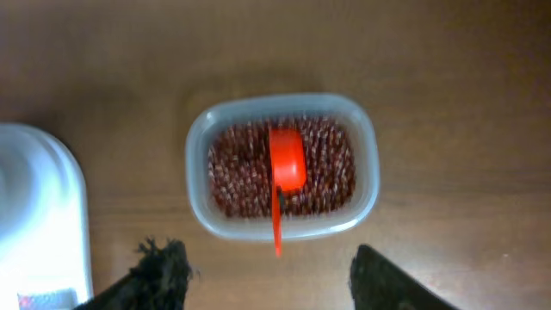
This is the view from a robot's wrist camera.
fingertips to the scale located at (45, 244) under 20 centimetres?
no
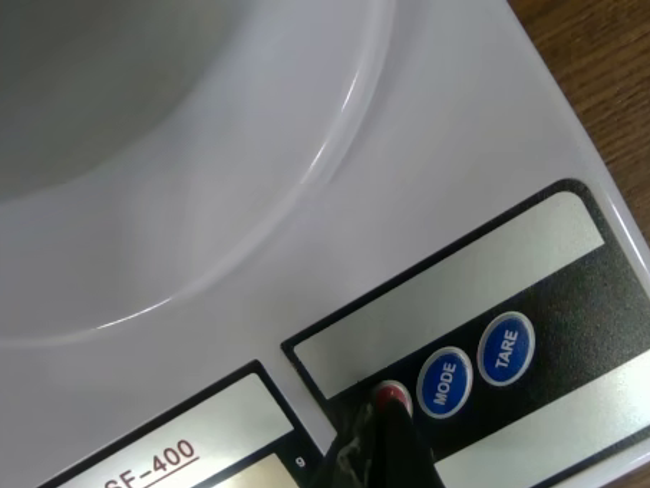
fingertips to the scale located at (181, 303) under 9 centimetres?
yes
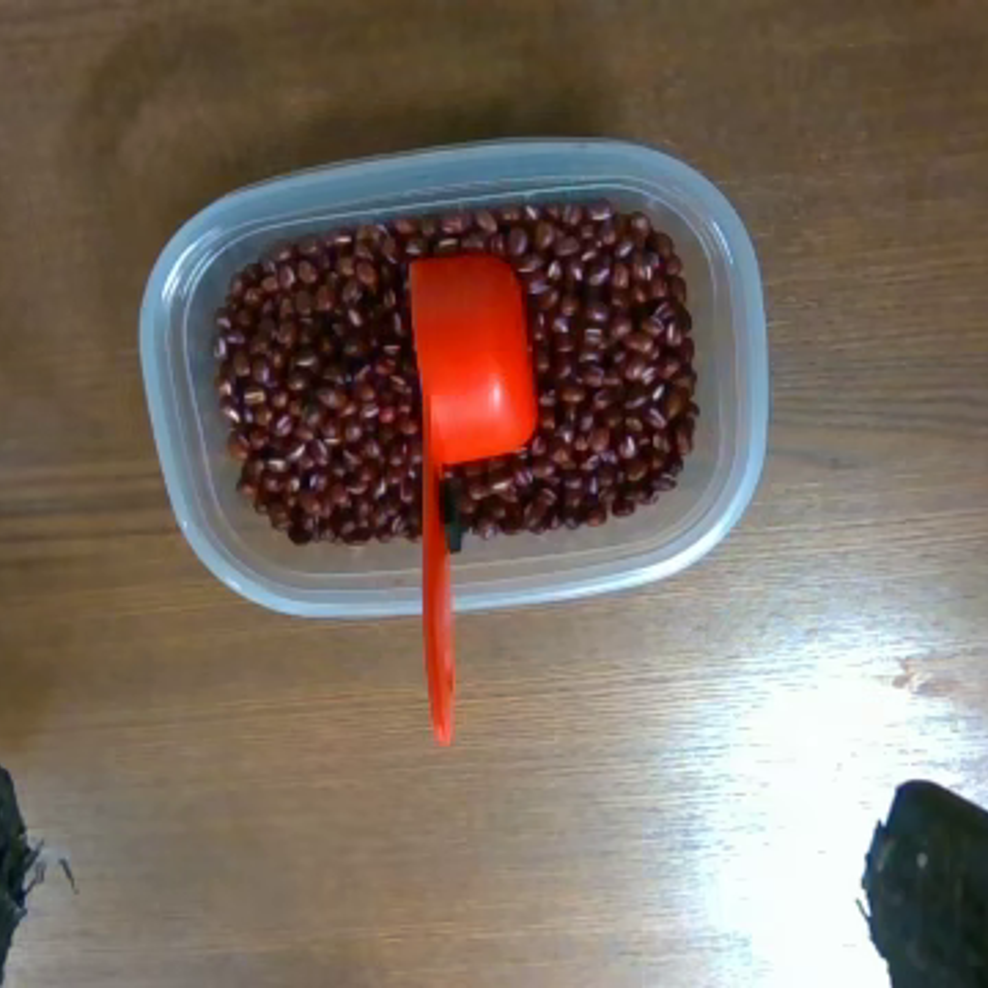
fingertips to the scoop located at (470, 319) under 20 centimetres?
yes
